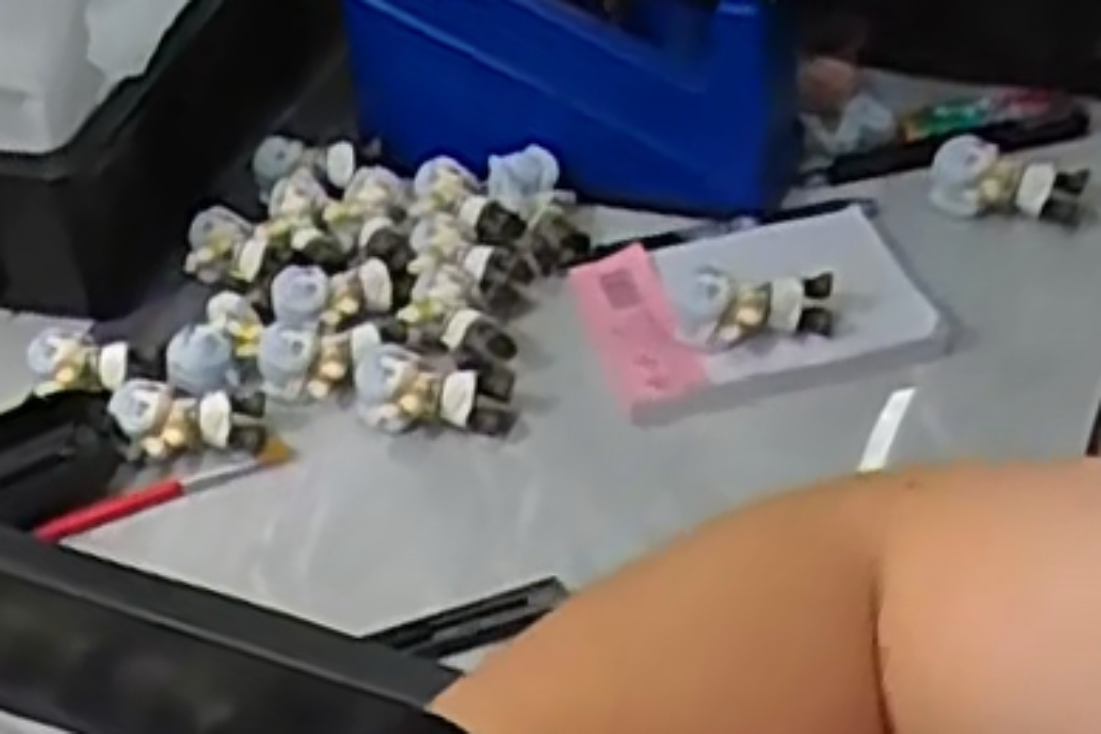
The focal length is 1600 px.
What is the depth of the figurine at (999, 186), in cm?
65.2
